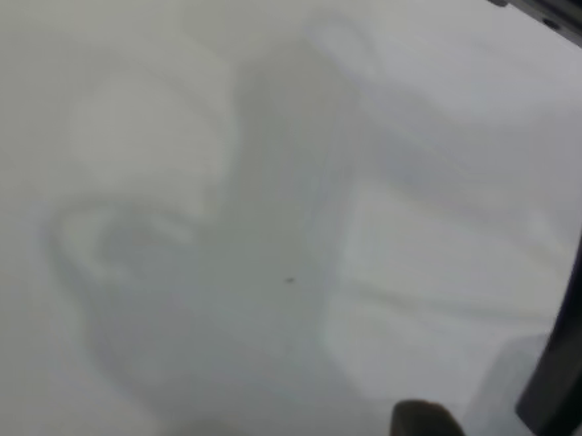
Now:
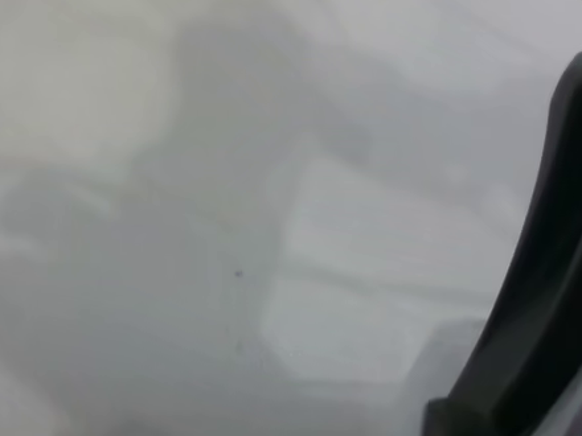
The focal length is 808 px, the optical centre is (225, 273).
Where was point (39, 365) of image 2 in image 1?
[109, 358]
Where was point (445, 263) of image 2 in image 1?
[475, 279]
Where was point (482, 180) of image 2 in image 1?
[511, 203]
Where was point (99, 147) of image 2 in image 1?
[161, 169]
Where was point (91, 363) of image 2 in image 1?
[154, 359]
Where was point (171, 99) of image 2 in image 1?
[224, 127]
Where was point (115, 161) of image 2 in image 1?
[175, 182]
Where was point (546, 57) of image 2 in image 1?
[573, 89]
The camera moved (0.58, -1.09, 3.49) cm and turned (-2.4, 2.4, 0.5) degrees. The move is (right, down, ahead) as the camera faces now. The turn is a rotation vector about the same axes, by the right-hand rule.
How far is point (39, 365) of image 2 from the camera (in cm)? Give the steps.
Same point in image 1: (109, 358)
Lens distortion: small
Without the rotation = (109, 358) rotated by (2.4, -2.4, -0.5) degrees = (75, 326)
Parallax in y = 326 - 365 = -39 px
Pixels from centre = 326 - 273 = 53 px
Depth = (focal length × move down - pixels from centre × move ahead) / parallax = (808 × (-1.09) - 53 × 3.49) / (-39) = (-880.72 - 184.97) / (-39) = -1065.69 / (-39) = 27.3 cm
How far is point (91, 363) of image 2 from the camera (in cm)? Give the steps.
Same point in image 1: (154, 359)
Lens distortion: small
Without the rotation = (154, 359) rotated by (2.4, -2.4, -0.5) degrees = (121, 326)
Parallax in y = 326 - 363 = -37 px
Pixels from centre = 326 - 273 = 53 px
Depth = (focal length × move down - pixels from centre × move ahead) / parallax = (808 × (-1.09) - 53 × 3.49) / (-37) = (-880.72 - 184.97) / (-37) = -1065.69 / (-37) = 28.8 cm
